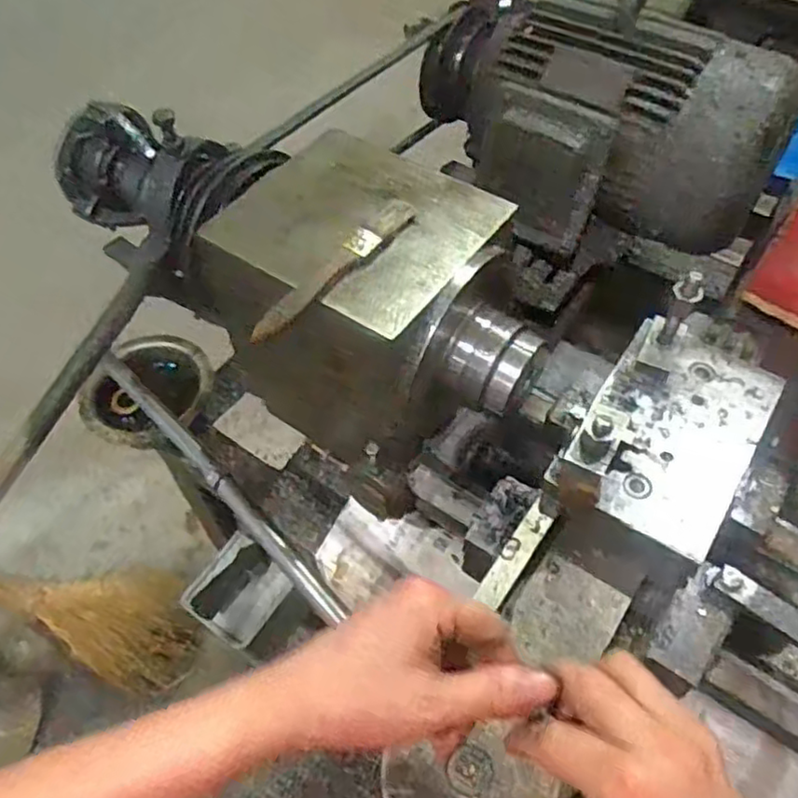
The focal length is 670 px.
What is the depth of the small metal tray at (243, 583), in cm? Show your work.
Edge pixels: (268, 557), (206, 628)
Real size across the view ≈ 9.4 cm
Size in pixels = √((268 − 206)² + (628 − 557)²) = 94 px
Depth = focal length × real size ÷ size in pixels = 670 × 9.4 ÷ 94 = 67.0 cm
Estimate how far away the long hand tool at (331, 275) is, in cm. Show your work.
Edge pixels: (249, 340), (410, 206)
Real size across the view ≈ 13.7 cm
Size in pixels = √((410 − 249)² + (340 − 206)²) = 209 px
Depth = focal length × real size ÷ size in pixels = 670 × 13.7 ÷ 209 = 43.9 cm
